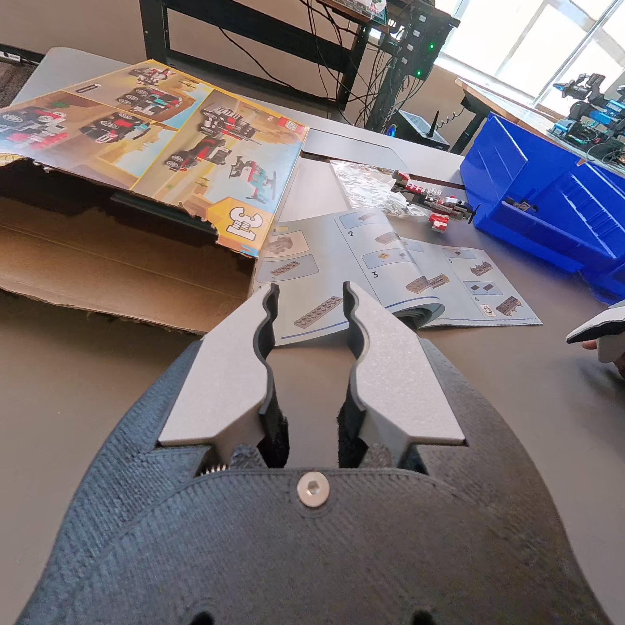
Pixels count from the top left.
Question: Pixel (46, 463) or pixel (202, 299), farther from camera? Reply in plain English.
Answer: Pixel (202, 299) is further.

Question: Tell me the distance from the viewpoint to pixel (607, 571). I need it in m. Round it. Reply in plain English.
Answer: Around 0.17m.

Question: Where along the depth axis is pixel (297, 465), counting from the camera? I need it in m. Round it. Reply in plain English.
Answer: The depth is 0.15m.

